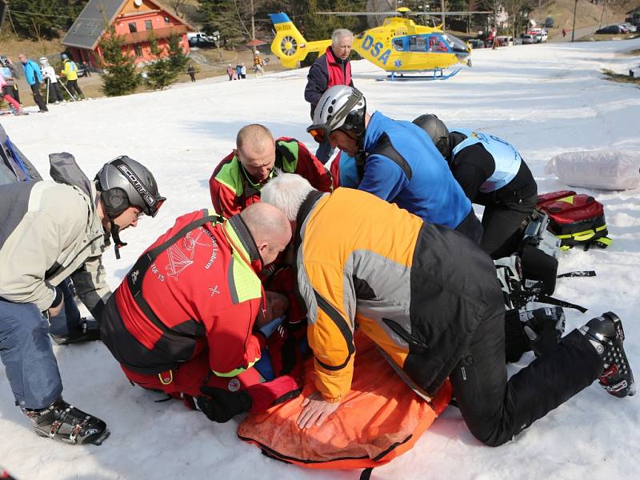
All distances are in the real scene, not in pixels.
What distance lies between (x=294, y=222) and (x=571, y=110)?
9860 millimetres

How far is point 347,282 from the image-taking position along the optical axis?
6.92 ft

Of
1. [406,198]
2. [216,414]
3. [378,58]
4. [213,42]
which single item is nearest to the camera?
[216,414]

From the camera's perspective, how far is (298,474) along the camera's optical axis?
235 cm

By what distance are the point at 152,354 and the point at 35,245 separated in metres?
0.78

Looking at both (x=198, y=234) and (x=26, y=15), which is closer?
(x=198, y=234)

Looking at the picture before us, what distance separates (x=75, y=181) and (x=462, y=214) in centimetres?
246

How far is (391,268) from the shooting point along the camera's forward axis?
6.83 ft

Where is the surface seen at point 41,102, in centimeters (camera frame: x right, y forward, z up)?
(-854, 1452, 423)

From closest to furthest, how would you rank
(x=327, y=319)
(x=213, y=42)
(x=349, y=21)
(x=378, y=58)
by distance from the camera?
(x=327, y=319), (x=378, y=58), (x=349, y=21), (x=213, y=42)

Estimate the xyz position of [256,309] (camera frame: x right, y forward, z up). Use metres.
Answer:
(-0.31, 2.33, -0.34)

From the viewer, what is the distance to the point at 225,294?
7.38ft

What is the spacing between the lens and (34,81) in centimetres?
1531

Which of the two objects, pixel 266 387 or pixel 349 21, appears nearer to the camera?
pixel 266 387

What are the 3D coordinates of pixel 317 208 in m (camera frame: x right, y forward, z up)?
(-0.01, 2.19, 0.15)

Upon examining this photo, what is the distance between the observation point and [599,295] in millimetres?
3523

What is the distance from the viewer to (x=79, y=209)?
7.91 ft

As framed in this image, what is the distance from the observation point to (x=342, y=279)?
6.88 ft

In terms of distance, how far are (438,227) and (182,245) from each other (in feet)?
4.02

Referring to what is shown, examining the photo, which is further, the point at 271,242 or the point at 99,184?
the point at 99,184

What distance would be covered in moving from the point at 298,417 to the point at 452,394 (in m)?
0.84

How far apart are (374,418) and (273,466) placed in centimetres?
57

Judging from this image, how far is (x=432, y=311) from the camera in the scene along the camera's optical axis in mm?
2125
